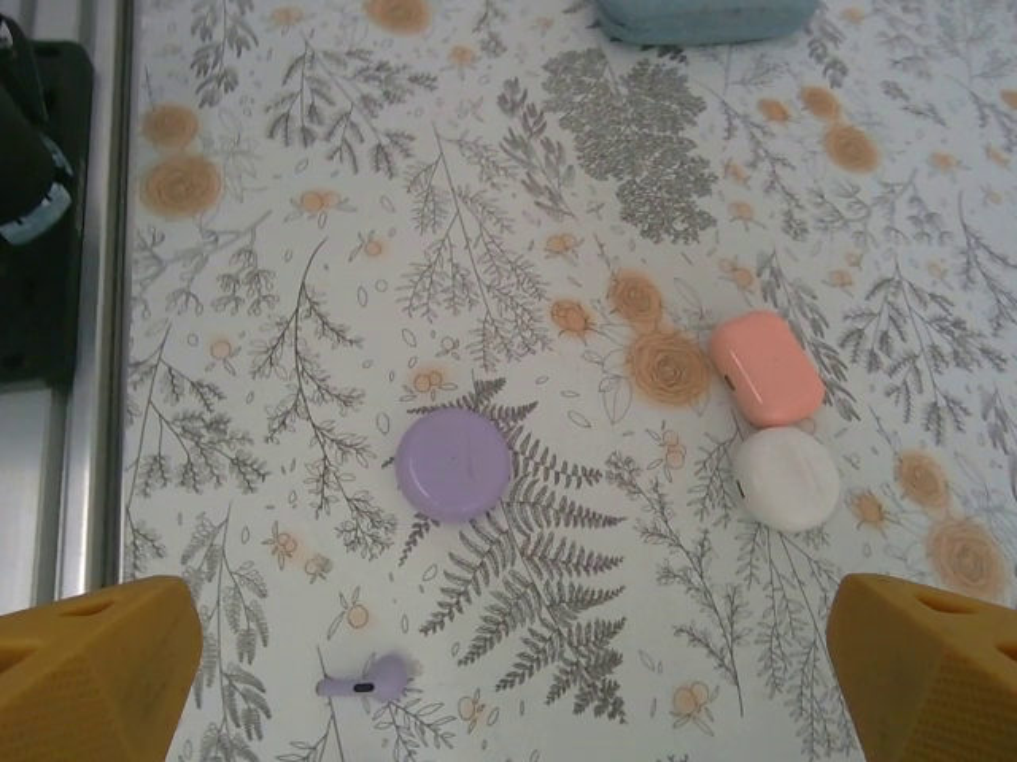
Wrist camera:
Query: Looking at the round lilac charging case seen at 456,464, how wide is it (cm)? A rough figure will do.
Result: 5
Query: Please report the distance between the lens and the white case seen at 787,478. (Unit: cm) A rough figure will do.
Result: 29
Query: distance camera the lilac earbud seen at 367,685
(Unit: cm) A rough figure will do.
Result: 23
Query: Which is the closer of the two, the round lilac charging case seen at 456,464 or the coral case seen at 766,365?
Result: round lilac charging case
